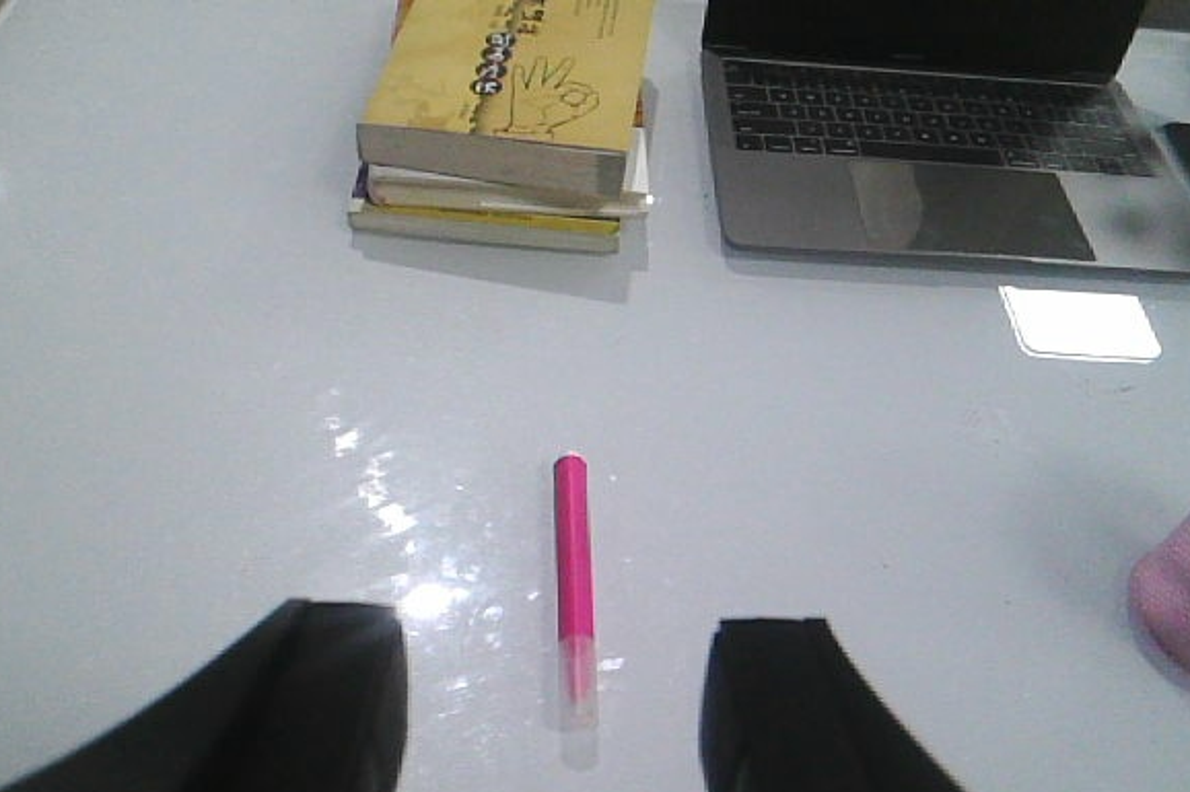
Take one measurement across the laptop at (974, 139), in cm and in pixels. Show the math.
Actual span ≈ 30.3 cm
Edges: (711, 139), (1153, 139)
Span in pixels = 1153 − 711 = 442 px
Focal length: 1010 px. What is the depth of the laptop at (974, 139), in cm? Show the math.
Distance = focal length × actual span / span in pixels = 1010 × 30.3 / 442 = 69.2 cm
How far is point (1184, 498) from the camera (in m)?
0.501
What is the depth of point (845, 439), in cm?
50.6
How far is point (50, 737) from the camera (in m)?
0.381
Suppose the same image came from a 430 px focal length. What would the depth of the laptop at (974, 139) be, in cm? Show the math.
Distance = focal length × actual span / span in pixels = 430 × 30.3 / 442 = 29.5 cm
